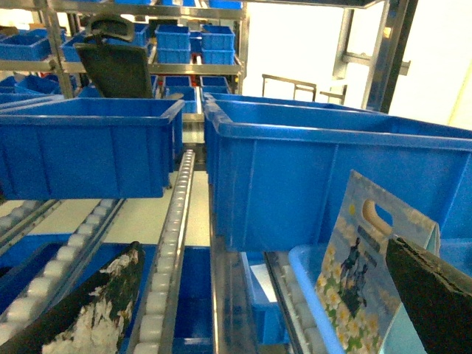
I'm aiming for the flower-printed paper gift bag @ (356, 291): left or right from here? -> Aligning the TCP with the flower-printed paper gift bag @ (356, 291) requires a shift to the right.
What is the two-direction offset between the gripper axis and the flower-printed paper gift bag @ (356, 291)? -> The in-plane displacement from the gripper axis to the flower-printed paper gift bag @ (356, 291) amounts to 9.7 centimeters to the right and 15.5 centimeters down.
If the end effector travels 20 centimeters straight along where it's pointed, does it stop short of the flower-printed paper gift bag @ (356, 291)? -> nope
